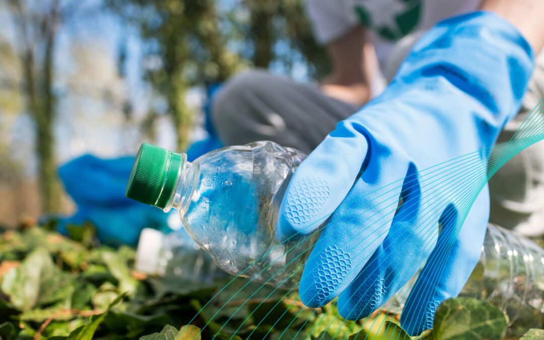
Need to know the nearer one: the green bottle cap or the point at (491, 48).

The green bottle cap.

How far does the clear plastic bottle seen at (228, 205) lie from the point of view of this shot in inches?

13.3 inches.

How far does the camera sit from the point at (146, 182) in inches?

12.3 inches.

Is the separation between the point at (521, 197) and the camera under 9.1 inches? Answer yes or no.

No.

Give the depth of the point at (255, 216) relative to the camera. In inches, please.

13.4 inches.

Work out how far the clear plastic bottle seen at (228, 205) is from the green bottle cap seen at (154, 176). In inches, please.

1.9 inches.

